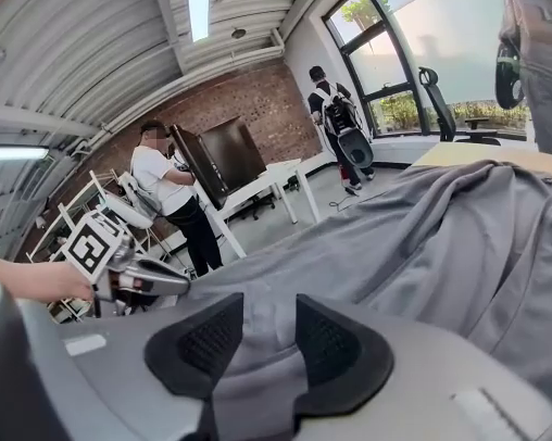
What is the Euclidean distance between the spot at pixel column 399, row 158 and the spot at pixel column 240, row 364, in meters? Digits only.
2.605

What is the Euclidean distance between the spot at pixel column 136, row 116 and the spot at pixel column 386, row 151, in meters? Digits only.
3.855

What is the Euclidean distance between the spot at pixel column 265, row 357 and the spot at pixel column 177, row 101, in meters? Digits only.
3.392

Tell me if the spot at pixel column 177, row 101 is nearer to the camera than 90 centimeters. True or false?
false

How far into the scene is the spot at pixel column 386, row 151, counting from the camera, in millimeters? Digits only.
1971

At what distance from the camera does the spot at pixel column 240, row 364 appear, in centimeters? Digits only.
16.5

